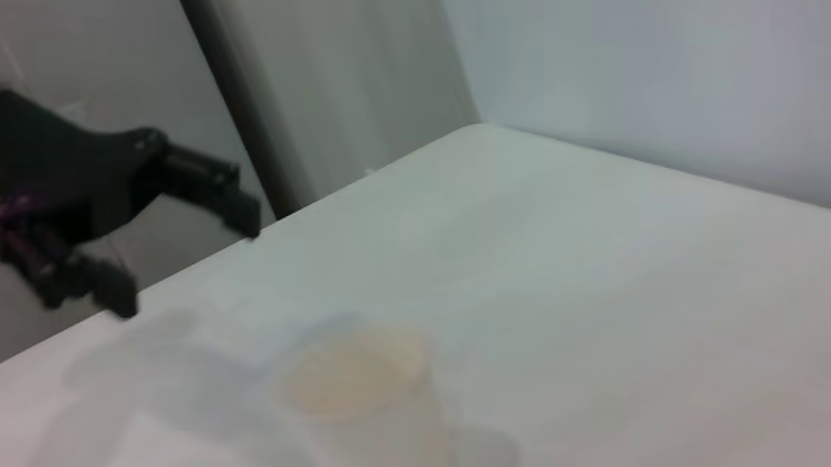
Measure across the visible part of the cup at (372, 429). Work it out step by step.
Real size ≈ 6.5 cm
Edges: (305, 450), (441, 408)
Size in the image = √((441 - 305)² + (450 - 408)²) = 142 px
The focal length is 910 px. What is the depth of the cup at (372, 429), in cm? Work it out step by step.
Depth = focal length × real size / size in the image = 910 × 6.5 / 142 = 41.7 cm
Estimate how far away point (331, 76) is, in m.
1.44
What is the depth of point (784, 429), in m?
0.42
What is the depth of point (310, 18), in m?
1.41
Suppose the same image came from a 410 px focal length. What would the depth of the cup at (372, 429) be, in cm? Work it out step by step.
Depth = focal length × real size / size in the image = 410 × 6.5 / 142 = 18.8 cm
